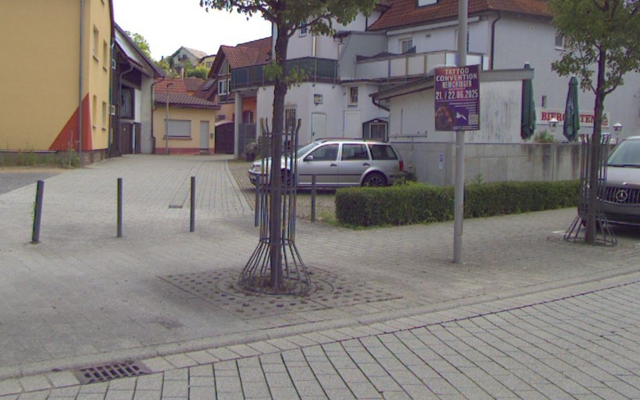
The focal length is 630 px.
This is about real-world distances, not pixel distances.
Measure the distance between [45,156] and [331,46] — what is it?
17.1m

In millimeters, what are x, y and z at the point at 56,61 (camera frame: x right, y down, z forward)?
(-10063, -5081, 22713)

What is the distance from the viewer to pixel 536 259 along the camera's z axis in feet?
31.0

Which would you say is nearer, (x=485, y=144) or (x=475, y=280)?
(x=475, y=280)

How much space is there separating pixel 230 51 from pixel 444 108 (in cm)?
4760

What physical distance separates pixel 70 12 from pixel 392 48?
1733 centimetres

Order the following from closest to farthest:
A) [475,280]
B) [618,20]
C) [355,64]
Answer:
[475,280] → [618,20] → [355,64]

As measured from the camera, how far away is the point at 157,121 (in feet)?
140

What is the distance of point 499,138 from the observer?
16951mm

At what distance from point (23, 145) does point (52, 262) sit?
17.2 metres

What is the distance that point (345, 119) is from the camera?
32213 millimetres

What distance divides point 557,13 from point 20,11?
19070mm

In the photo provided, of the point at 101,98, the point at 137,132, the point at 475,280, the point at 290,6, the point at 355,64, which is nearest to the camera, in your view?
the point at 290,6

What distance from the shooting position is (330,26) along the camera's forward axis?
7.08 meters

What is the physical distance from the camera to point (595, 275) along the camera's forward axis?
8.75 metres

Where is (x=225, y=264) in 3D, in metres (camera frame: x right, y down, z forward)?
(-1.20, 0.78, 7.86)

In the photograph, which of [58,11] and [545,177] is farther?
[58,11]

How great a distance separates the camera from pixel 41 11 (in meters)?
22.3

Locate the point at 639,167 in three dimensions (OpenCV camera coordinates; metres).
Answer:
(5.94, -0.63, 12.74)

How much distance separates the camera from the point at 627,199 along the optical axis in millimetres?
12439

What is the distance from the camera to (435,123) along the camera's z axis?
355 inches

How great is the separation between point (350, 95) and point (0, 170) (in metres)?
18.5

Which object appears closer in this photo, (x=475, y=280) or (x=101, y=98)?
(x=475, y=280)
